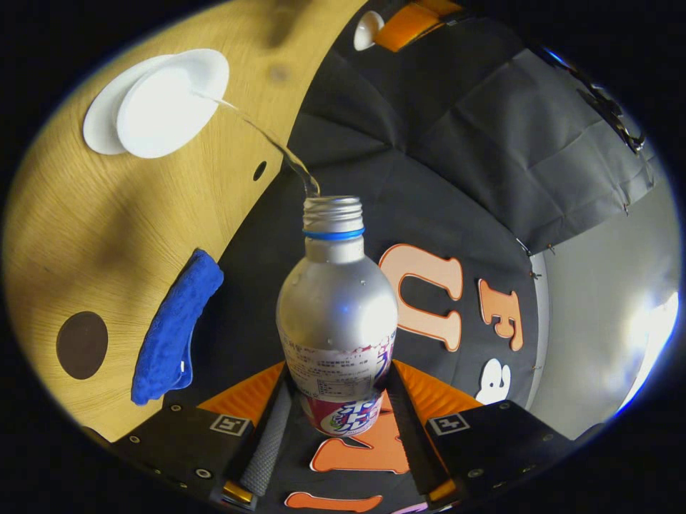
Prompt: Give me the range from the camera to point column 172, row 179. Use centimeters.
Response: Roughly 20.5cm

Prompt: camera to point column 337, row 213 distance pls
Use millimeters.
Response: Roughly 91mm

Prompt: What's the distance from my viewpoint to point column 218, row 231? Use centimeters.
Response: Roughly 43.6cm

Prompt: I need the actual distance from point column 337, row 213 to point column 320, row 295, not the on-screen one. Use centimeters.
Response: Roughly 3.8cm

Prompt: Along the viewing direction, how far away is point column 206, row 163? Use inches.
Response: Roughly 10.3in

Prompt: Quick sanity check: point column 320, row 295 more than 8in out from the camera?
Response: No

